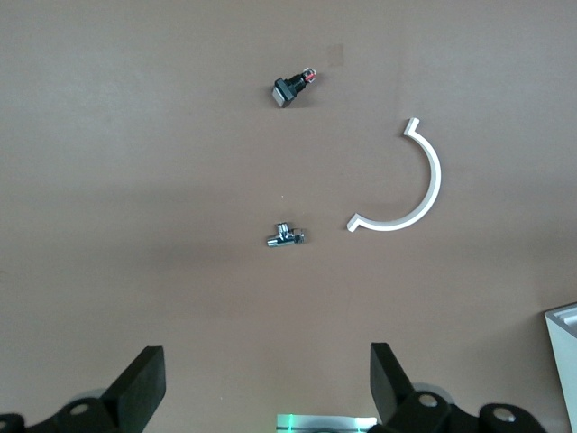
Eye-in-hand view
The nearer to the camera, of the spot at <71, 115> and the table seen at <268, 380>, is the spot at <71, 115>.
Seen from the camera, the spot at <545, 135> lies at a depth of 52.3 centimeters.
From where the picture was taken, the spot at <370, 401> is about 65.9 centimeters away.
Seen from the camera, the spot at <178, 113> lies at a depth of 54.0 centimeters.
